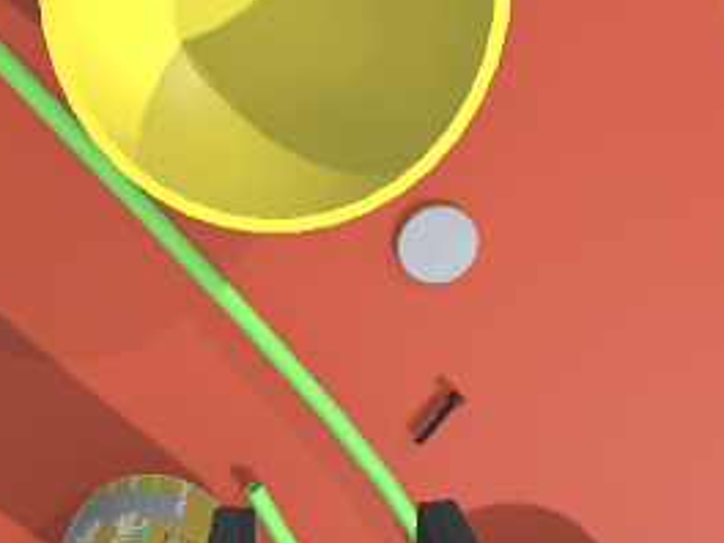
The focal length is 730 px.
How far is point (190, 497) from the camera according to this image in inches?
8.21

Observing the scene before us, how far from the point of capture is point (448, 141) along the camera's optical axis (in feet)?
0.525

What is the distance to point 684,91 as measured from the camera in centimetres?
19.9

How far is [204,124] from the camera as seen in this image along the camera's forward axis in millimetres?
179

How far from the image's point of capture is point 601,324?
0.712ft

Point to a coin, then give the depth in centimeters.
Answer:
(437,245), 20.3 centimeters

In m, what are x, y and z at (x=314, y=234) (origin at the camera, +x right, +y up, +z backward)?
(-0.014, 0.010, -0.200)

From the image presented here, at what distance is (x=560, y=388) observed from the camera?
0.728 ft

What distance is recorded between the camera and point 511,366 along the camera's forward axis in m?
0.218

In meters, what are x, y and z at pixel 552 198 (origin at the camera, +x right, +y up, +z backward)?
(0.050, 0.019, -0.204)

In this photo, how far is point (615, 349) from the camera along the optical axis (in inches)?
8.65

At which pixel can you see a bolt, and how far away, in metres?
[440, 418], 0.217 metres
